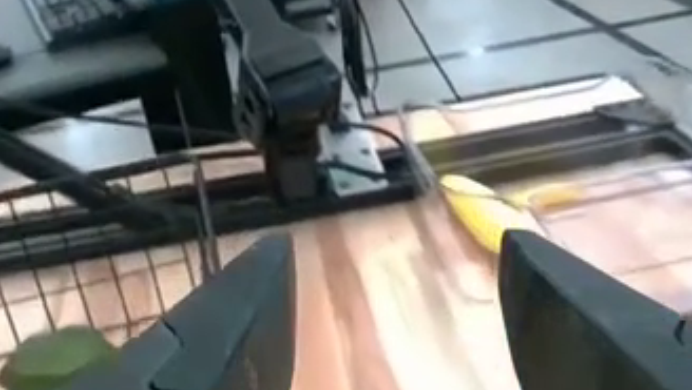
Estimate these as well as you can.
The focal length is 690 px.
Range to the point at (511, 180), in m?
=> 0.667 meters
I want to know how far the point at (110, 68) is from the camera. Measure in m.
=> 0.903 meters
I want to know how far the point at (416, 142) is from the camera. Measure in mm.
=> 722 millimeters
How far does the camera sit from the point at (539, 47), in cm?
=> 311.7 centimeters
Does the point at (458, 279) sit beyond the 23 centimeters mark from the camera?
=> yes
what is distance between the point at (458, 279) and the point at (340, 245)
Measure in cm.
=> 11.5 centimeters
